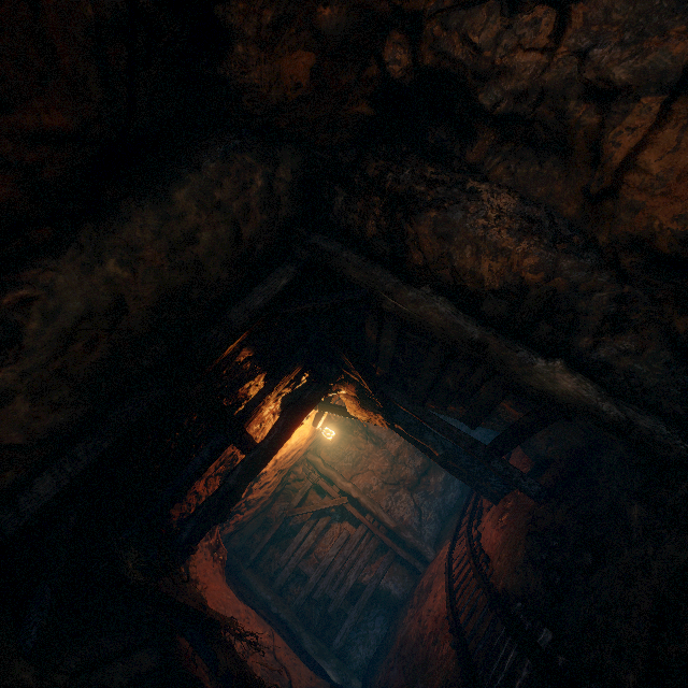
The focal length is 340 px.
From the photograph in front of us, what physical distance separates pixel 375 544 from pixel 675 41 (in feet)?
35.7

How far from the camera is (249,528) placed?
1006cm

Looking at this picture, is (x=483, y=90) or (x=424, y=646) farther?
(x=424, y=646)

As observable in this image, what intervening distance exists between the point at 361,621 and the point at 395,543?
7.38 ft

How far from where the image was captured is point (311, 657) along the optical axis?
8688mm

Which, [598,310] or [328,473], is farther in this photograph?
[328,473]

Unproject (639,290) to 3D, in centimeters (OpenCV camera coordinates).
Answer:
(244, -44, 284)

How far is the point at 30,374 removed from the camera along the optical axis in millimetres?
2762

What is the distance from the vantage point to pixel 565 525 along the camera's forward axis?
397 cm

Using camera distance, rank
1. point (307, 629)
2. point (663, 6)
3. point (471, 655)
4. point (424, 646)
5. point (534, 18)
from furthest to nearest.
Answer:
point (307, 629), point (424, 646), point (471, 655), point (534, 18), point (663, 6)

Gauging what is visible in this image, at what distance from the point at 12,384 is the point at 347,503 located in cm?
912

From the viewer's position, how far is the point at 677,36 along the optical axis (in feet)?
7.31

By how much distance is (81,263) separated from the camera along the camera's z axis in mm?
2906

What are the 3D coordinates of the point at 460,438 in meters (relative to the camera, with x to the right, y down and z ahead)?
(1.82, 1.47, 5.38)

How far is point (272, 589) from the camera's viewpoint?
9336 millimetres

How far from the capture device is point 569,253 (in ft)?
9.93

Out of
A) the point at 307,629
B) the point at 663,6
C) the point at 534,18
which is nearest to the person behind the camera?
the point at 663,6

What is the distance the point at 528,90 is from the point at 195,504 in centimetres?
716

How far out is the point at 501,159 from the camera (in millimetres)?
3412

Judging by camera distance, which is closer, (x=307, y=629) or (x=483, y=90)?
(x=483, y=90)

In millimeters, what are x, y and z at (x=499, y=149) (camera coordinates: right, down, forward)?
(1561, -1950, 3457)

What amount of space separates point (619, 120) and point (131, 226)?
4.01 metres

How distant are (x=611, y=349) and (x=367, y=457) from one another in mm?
9234
